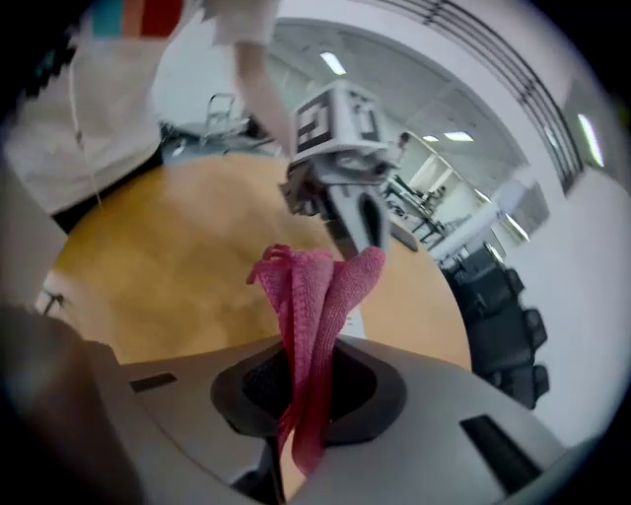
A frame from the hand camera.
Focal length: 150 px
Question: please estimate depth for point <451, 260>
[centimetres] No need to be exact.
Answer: Close to 187cm.

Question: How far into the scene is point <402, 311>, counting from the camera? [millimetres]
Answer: 254mm from the camera.

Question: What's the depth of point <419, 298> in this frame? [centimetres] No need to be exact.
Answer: Close to 30cm.

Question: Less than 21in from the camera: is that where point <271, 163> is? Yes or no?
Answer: yes

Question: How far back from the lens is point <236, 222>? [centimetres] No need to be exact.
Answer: It's 22cm away.

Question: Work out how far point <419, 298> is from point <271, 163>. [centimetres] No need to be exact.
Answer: Roughly 55cm in a straight line.

